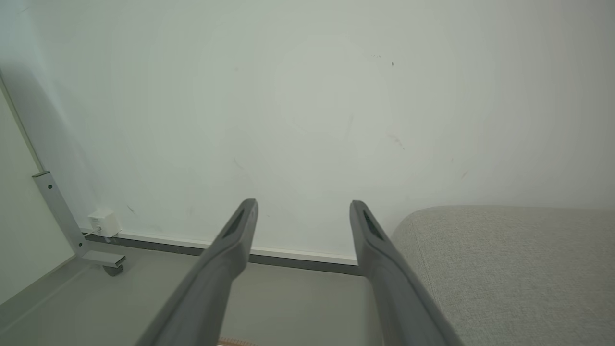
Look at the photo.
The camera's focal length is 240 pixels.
Can you tell how far the surface at (x=129, y=49) is from the camera? (Unit: centimeters) ~60.0 cm.
Estimate the real-world distance between the surface at (x=526, y=31) and the surface at (x=57, y=54). (Unit: centimeters) ~118.0 cm.
What distance is the surface at (x=123, y=279) from the camera at? (Unit: centimeters) ~79.2 cm.
What's the camera's distance to the surface at (x=525, y=69)? (Unit: centimeters) ~43.2 cm.
Tell me: the surface at (x=312, y=66) or the surface at (x=391, y=252), which is nearer the camera? The surface at (x=391, y=252).
